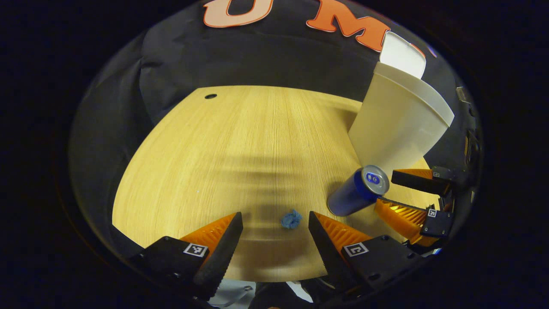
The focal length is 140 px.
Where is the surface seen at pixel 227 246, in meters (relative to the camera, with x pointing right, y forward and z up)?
(-0.038, 0.087, -0.083)

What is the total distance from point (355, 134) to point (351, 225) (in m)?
0.261

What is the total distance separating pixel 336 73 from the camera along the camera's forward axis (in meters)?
0.429

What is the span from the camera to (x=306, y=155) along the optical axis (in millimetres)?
287

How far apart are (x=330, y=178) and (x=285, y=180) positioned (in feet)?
0.306

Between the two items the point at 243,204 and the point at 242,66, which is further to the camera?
the point at 242,66

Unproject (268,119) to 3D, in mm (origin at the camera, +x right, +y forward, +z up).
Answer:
(-14, 360, 120)

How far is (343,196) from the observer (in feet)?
0.559

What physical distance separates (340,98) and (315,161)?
1.580 feet

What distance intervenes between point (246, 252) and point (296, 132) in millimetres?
307

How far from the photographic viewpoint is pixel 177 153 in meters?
0.250

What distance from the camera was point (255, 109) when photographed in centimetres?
38.7

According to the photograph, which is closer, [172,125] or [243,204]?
[243,204]

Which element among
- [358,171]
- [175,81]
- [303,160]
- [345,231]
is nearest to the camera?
[345,231]

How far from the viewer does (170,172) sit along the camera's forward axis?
0.218 meters

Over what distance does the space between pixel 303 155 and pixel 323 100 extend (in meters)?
0.359

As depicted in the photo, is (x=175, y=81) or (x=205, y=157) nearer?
(x=205, y=157)

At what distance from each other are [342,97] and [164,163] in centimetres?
75.6

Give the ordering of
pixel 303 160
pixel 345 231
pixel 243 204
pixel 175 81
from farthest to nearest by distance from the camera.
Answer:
pixel 175 81 > pixel 303 160 > pixel 243 204 > pixel 345 231

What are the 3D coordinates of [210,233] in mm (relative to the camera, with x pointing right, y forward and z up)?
(-55, 93, -74)

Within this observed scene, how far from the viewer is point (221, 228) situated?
0.343ft

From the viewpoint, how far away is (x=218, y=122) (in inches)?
13.03

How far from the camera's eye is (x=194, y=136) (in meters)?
0.289
